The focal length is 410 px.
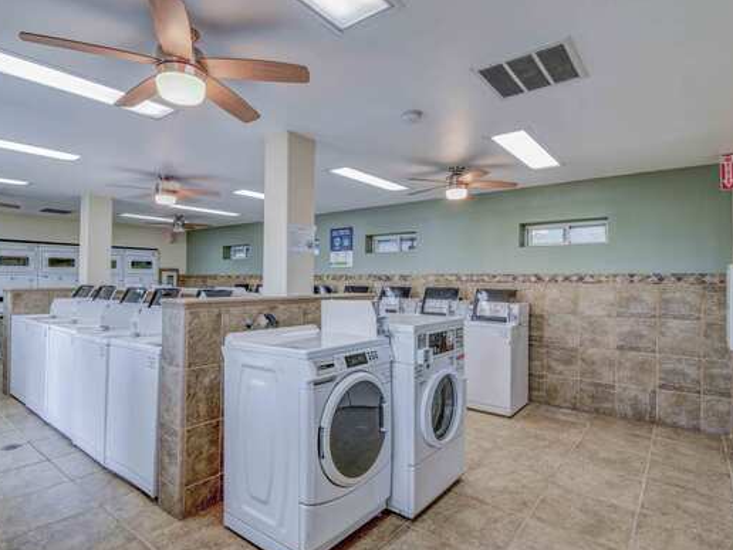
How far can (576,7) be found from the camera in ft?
5.96

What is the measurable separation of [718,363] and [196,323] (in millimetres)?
4720

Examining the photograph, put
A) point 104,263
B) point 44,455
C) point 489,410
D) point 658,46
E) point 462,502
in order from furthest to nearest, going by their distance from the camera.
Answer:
point 104,263 → point 489,410 → point 44,455 → point 462,502 → point 658,46

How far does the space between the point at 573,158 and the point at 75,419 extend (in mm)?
4943

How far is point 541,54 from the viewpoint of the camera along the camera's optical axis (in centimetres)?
220

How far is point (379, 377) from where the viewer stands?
235 cm

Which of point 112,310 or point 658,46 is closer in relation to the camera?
point 658,46

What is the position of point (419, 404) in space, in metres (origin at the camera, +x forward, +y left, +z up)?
(2.45, -0.31, -0.76)

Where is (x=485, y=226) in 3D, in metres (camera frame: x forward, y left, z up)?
(5.56, -1.57, 0.65)

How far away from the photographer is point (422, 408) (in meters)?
2.46

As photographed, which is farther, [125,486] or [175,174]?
[175,174]

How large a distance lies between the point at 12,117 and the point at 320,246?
16.0 feet

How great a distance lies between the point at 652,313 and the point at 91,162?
6092mm

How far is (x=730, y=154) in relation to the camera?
12.2 ft

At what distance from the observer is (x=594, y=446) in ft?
12.1

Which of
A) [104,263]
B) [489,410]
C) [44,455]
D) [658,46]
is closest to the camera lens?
[658,46]

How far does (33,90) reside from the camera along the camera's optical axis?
258 centimetres

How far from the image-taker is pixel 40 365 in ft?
12.7

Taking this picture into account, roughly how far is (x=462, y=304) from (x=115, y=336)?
3.80m

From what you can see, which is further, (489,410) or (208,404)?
(489,410)

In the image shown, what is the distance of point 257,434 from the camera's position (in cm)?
213

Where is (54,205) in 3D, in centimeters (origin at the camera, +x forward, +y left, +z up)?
(662, 515, 115)

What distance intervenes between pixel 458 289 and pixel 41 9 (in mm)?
4869
